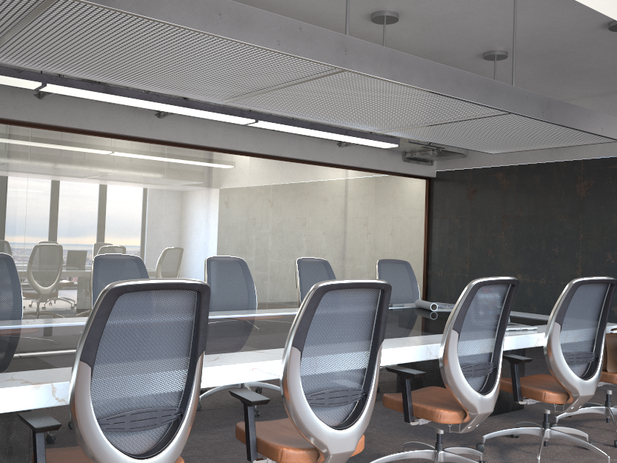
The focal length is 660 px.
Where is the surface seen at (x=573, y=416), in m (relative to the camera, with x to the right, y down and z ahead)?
(2.10, 1.47, 5.26)

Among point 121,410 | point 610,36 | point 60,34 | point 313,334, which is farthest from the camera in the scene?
point 610,36

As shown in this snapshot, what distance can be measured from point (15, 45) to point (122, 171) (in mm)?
3953

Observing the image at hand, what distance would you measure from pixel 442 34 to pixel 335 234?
12.6 feet

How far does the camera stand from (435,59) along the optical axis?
7141 mm

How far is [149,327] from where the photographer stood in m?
2.31

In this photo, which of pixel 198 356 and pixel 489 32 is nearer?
pixel 198 356

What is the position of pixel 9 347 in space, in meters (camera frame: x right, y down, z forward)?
(-1.43, 0.56, 3.15)

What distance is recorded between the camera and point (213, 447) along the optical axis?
4136 millimetres

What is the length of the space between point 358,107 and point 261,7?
1.59m

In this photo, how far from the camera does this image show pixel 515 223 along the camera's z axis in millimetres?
9465

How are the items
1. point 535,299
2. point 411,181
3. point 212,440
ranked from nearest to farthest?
point 212,440 < point 535,299 < point 411,181

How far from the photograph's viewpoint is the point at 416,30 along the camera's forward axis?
6179mm

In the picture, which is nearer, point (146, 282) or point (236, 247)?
point (146, 282)

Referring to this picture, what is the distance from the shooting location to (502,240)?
31.6ft

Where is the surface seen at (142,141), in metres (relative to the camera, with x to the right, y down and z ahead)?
(-1.92, -1.05, 7.56)

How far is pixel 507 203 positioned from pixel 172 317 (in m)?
8.01

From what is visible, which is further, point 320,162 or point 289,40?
point 320,162

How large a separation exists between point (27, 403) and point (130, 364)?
417 millimetres

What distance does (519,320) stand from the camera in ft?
17.2

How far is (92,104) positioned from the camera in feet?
23.3

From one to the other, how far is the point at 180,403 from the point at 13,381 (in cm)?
62

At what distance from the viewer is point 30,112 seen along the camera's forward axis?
6.69m
